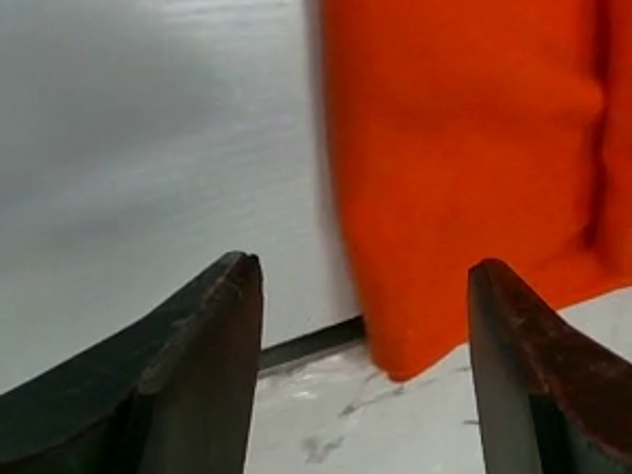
what depth is point (501, 145) at
(A) 8.5 in (B) 14.4 in
A
Looking at this photo, what's the depth of point (29, 261)?
(A) 12.4 in (B) 6.9 in
B
How much more distant than point (229, 169) is point (443, 285)?
(A) 0.5 in (B) 2.5 in (C) 1.5 in (D) 0.9 in
C
Can you see whether point (89, 397) or point (72, 212) is farther from the camera?
(A) point (72, 212) (B) point (89, 397)
A
What distance separates point (592, 11) from the camera?
(A) 1.9 in (B) 3.1 in (C) 5.1 in (D) 8.4 in
D
Can you estimate how far point (89, 397) is from point (229, 169)?
(A) 7.0 in (B) 20.3 in (C) 4.1 in (D) 11.9 in
C
Give me the direct distance from point (501, 145) to point (592, 11).
(A) 1.7 in (B) 3.7 in
A
